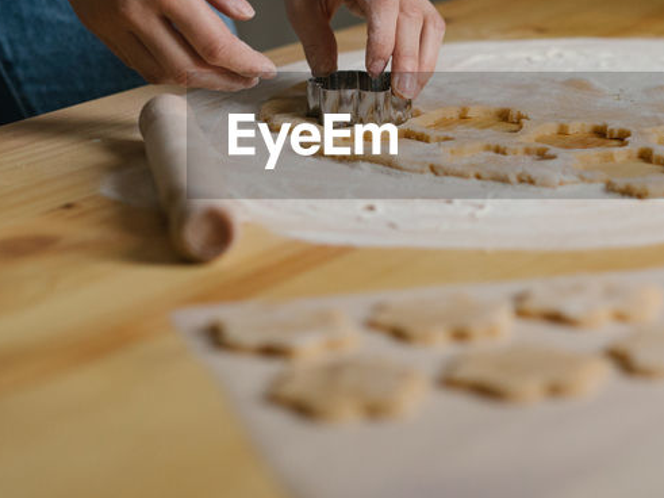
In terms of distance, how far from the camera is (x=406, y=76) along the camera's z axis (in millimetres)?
945

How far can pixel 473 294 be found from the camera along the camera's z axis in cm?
64

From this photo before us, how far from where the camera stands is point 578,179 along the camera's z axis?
0.82 metres

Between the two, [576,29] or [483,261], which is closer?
[483,261]

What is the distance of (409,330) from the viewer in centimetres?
59

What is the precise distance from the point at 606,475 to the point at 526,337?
4.7 inches

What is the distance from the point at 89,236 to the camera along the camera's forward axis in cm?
75

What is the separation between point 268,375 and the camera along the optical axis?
1.86 ft

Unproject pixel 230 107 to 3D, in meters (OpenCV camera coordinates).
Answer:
(-0.07, -0.09, 0.99)

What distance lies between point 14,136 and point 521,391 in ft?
1.63

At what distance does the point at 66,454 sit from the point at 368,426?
0.10 m

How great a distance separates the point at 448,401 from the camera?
0.53m

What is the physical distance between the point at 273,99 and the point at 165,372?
0.45 m

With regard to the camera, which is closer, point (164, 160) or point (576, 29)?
point (164, 160)

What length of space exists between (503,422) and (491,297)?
13cm

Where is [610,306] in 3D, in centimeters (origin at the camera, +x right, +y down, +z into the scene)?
(11, 2, 60)

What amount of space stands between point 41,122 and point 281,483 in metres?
0.54

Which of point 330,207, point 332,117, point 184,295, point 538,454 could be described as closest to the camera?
point 538,454

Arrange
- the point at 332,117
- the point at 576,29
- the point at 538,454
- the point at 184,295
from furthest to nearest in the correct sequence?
the point at 576,29
the point at 332,117
the point at 184,295
the point at 538,454

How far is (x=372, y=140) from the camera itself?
0.90 metres

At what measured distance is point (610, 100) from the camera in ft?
3.21

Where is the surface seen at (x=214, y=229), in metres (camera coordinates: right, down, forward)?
(-0.05, -0.01, 0.70)
